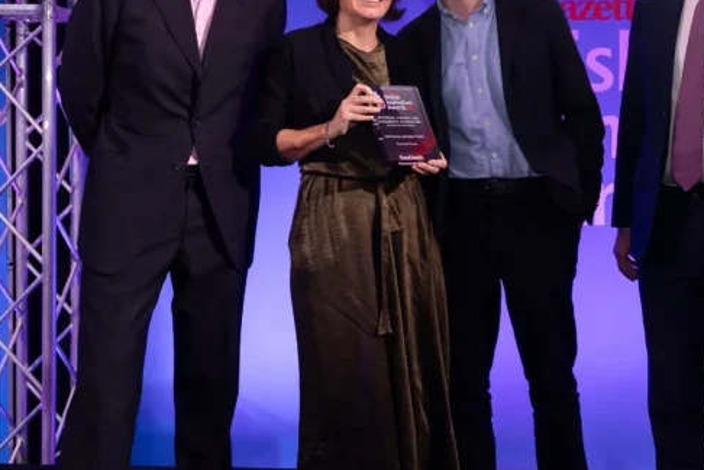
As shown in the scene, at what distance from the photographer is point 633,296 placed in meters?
4.56

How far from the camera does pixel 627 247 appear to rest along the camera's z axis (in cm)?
319

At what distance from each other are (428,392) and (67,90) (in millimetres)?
1309

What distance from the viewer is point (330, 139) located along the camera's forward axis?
8.90 feet

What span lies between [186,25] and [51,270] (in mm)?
1757

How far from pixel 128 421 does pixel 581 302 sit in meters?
2.35

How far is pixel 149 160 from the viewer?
9.42ft

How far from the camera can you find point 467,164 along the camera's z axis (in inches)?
117

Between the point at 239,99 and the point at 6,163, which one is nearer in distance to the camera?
the point at 239,99

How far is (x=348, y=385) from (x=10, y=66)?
243 centimetres

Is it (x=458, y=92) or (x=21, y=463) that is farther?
(x=21, y=463)

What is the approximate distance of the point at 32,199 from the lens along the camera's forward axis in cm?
461

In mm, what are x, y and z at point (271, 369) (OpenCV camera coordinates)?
(-364, 611, 4763)

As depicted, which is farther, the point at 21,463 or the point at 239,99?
the point at 21,463

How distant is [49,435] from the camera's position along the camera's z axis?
444cm

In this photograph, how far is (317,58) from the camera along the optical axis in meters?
2.80

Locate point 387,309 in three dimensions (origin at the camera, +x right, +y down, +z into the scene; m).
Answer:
(0.10, 0.20, 2.74)

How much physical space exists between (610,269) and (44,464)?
2542 mm

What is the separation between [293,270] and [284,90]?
0.49 meters

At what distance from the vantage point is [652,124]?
9.59 feet

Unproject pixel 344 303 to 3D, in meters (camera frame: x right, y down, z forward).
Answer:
(-0.02, 0.18, 2.74)
